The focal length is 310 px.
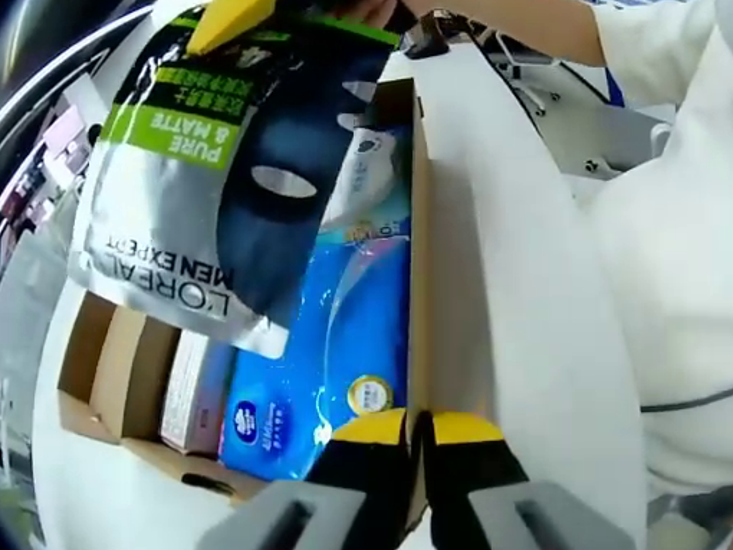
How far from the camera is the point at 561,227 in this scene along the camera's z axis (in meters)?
0.20

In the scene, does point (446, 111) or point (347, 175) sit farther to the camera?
point (446, 111)

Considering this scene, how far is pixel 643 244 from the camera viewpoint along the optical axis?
0.16 m

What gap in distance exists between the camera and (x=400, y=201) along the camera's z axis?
0.607 ft

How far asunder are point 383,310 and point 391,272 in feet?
0.07

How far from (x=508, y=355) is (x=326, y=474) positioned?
0.456 ft

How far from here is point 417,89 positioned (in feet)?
1.34

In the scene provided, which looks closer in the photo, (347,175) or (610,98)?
(347,175)

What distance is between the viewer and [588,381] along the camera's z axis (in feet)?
0.46

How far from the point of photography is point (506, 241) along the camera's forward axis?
0.21 meters

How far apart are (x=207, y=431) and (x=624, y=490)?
0.25 m

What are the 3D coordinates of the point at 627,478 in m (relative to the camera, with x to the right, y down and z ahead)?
(0.146, 0.121, 0.094)

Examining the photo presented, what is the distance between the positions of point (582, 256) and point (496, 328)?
9.2cm

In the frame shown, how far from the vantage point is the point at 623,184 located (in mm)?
210

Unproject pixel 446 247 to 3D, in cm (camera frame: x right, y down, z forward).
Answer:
(6.0, -2.1, 22.5)

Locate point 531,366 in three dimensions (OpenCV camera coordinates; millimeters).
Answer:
(98, 56, 158)

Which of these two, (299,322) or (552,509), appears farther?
(299,322)

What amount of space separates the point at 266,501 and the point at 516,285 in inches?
7.61

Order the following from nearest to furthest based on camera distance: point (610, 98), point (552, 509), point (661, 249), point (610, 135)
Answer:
point (552, 509) → point (661, 249) → point (610, 135) → point (610, 98)

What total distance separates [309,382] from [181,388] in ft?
0.28

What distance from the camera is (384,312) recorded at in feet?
0.48

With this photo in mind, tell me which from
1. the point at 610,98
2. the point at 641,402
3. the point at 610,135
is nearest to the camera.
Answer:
the point at 641,402

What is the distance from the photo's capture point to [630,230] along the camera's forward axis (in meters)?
0.17
